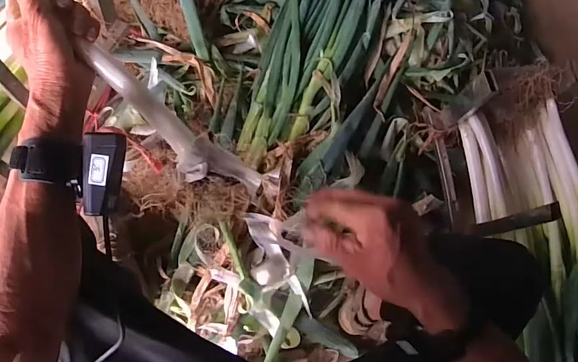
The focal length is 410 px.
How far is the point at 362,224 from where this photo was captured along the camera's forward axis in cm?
35.6

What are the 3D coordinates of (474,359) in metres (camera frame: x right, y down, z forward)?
(0.179, 0.163, 0.324)

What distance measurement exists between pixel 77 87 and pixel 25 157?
0.079 metres

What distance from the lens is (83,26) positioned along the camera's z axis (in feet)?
1.030

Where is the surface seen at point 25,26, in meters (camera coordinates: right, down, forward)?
(-0.223, -0.132, 0.283)

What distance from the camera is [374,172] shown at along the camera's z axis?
0.894m

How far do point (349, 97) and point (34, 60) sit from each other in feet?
2.347

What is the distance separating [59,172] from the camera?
0.295m

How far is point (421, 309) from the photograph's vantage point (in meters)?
0.335

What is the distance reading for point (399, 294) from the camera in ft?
1.114

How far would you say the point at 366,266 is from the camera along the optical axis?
35.1cm

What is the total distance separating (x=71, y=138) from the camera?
1.004 ft

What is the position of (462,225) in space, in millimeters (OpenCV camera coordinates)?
(356, 98, 780)

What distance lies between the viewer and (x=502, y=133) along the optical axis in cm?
78.4
